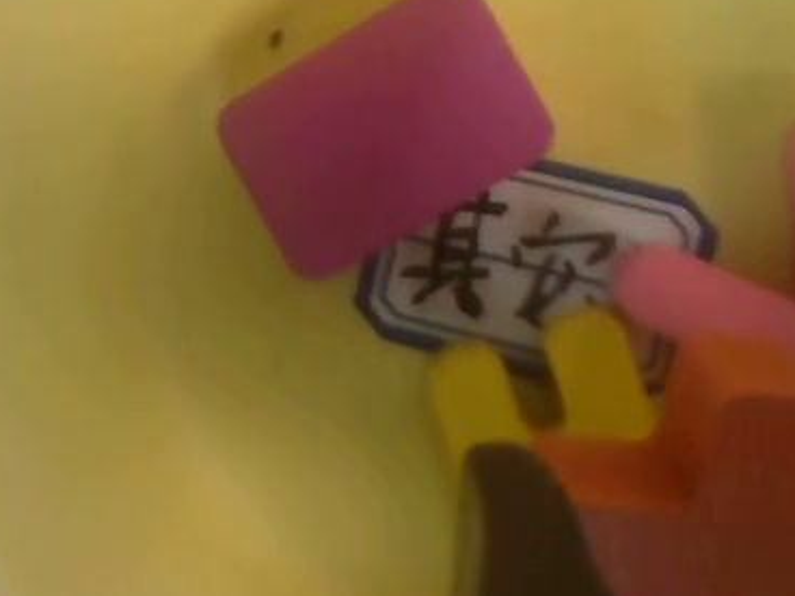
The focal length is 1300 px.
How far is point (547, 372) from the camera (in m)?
0.154
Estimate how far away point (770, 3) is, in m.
0.146
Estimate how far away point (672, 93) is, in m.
0.151
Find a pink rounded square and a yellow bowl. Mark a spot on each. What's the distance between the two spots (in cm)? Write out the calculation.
Pink rounded square: at (385, 122), depth ≈ 14.5 cm
Yellow bowl: at (102, 413), depth ≈ 14.8 cm
Offset in the image plane ≈ 4.6 cm
Depth offset = 14.8 − 14.5 = 0.3 cm
Straight-line distance = √(offset in the image plane² + depth offset²) = √(4.6² + 0.3²) = 4.6 cm
